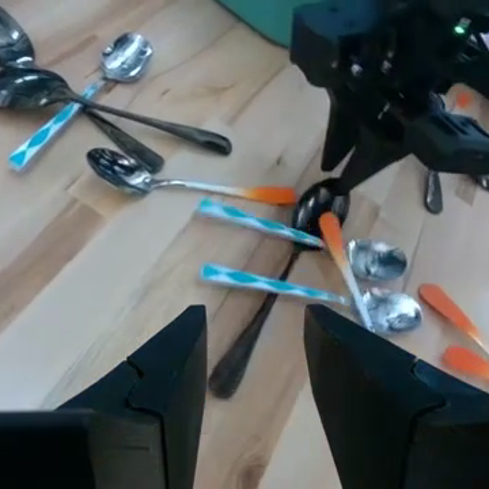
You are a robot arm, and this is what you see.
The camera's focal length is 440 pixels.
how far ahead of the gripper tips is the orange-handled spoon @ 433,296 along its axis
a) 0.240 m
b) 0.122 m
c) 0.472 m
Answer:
a) 0.240 m
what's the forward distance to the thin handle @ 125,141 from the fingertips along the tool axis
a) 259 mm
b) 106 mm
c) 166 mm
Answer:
a) 259 mm
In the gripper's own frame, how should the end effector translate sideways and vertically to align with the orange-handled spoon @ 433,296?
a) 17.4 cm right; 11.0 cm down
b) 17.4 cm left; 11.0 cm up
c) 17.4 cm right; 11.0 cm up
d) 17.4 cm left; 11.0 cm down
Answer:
a) 17.4 cm right; 11.0 cm down
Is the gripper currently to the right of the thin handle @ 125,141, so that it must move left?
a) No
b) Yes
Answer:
b) Yes
